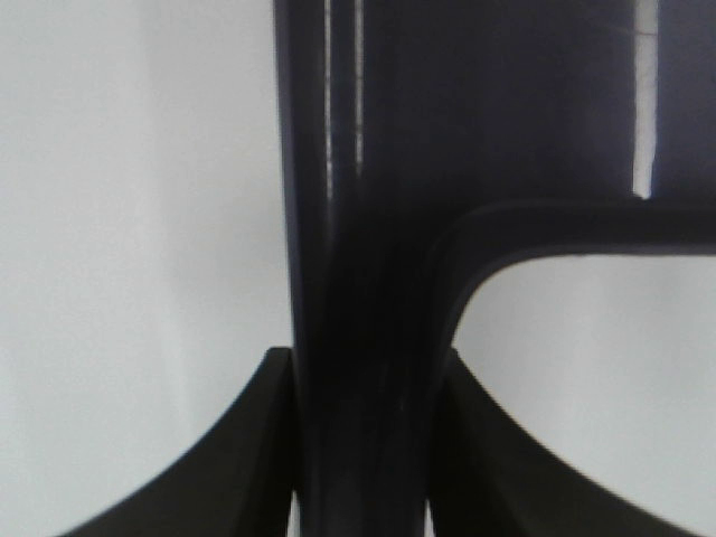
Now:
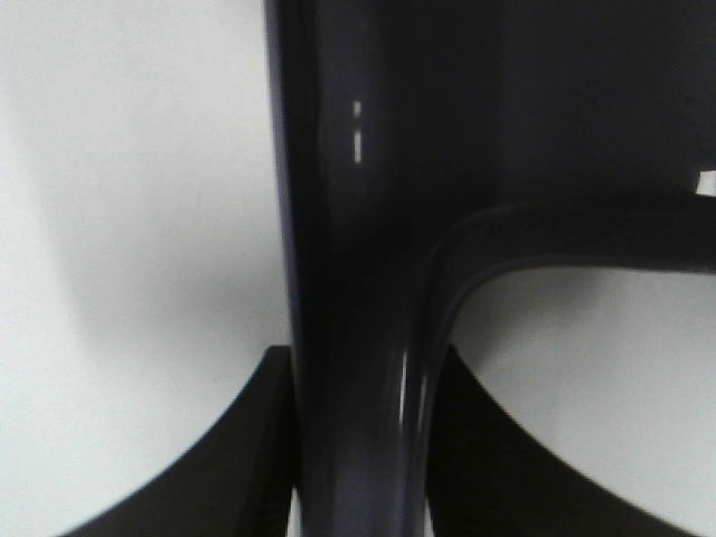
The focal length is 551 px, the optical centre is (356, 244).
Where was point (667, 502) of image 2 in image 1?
[589, 415]
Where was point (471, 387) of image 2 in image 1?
on the gripper
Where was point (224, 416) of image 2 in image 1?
on the gripper
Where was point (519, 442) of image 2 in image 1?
on the gripper
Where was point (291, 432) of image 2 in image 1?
on the gripper
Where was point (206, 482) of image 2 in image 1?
on the gripper
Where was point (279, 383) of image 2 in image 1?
on the gripper
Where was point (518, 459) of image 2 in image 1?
on the gripper
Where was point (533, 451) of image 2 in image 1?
on the gripper
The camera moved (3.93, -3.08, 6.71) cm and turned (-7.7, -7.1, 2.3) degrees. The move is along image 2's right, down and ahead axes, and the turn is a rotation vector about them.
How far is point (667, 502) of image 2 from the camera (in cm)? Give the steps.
Match in image 1: (589, 415)
Lens distortion: small
Corrected for the turn = (589, 415) rotated by (7.7, 7.1, -2.3) degrees = (671, 334)
Disparity in y = 334 - 502 = -168 px
Pixels from centre = 334 - 244 = 90 px
Depth = (focal length * move down - pixels from centre * move ahead) / disparity = (551 * (-3.08) - 90 * 6.71) / (-168) = (-1697.08 - 603.9) / (-168) = -2300.98 / (-168) = 13.7 cm
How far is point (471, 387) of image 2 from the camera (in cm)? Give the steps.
Match in image 1: it moves with the camera, so can't triangulate
Depth: about 9.8 cm
